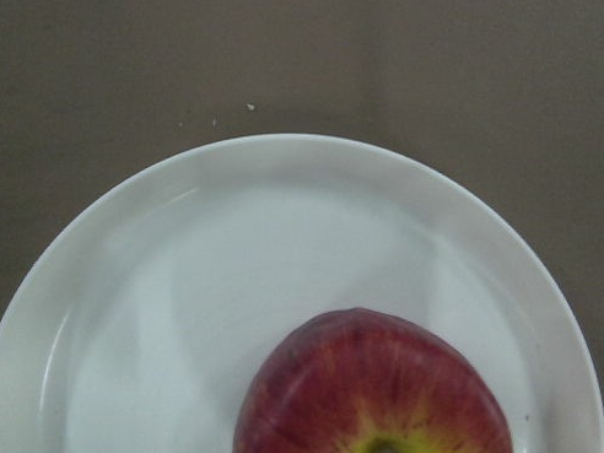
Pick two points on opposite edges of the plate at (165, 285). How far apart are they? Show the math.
Actual size ~ 16.2 cm
Opposite edges: (15, 295), (561, 295)
Size in the image = 561 - 15 = 546 px
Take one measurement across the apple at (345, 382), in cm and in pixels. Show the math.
Actual size ~ 5.8 cm
Opposite edges: (253, 382), (483, 382)
Size in the image = 483 - 253 = 230 px
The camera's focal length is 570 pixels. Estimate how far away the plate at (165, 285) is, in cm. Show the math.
Depth = focal length * actual size / size in the image = 570 * 16.2 / 546 = 16.9 cm
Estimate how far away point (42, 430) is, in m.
0.18
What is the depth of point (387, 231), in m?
0.18
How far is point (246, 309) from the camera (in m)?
0.18
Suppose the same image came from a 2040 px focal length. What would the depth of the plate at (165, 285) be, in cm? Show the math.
Depth = focal length * actual size / size in the image = 2040 * 16.2 / 546 = 60.5 cm
